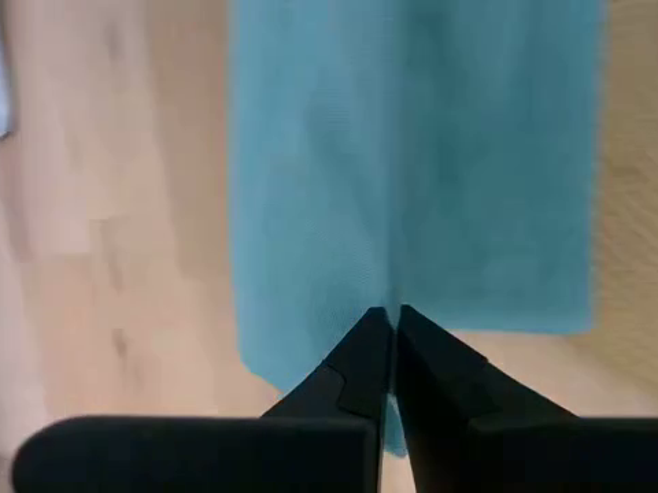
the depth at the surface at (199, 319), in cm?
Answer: 20.0 cm
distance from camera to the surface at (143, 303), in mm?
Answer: 205 mm
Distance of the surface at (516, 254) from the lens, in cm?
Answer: 16.0 cm
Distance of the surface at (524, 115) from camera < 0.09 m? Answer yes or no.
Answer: no
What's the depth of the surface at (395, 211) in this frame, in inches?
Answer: 6.6 in
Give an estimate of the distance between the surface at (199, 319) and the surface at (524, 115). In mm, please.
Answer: 156 mm
